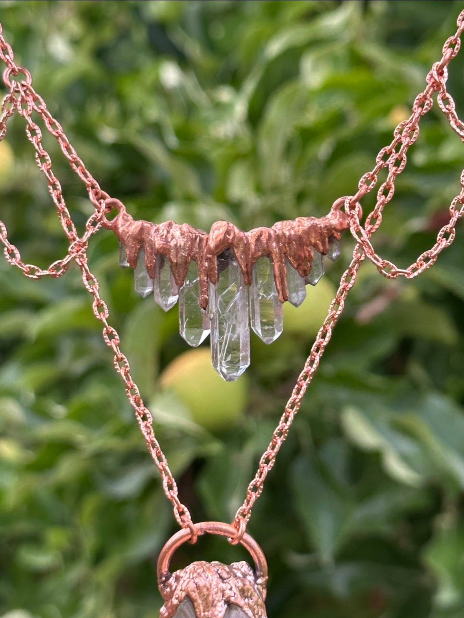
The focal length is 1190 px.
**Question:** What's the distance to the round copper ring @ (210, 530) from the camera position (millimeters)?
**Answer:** 258 mm.

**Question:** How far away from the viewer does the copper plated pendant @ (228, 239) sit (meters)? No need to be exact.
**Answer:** It's 0.26 m away.

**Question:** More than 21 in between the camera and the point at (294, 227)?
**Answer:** no

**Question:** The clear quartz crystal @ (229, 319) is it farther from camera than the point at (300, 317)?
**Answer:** no

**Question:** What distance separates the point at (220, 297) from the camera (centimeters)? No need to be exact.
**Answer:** 26 cm, roughly.

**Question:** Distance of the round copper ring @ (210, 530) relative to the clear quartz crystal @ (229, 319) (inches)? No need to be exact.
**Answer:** 2 in

